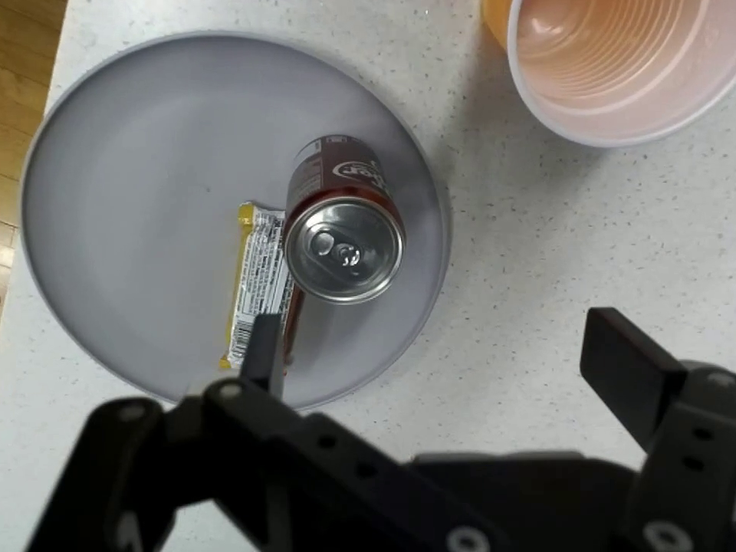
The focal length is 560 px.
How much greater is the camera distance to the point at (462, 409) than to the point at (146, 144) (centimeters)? 12.0
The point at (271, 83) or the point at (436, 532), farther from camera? point at (271, 83)
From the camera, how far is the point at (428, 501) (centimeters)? 7.7
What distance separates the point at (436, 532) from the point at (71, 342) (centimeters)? 39.2
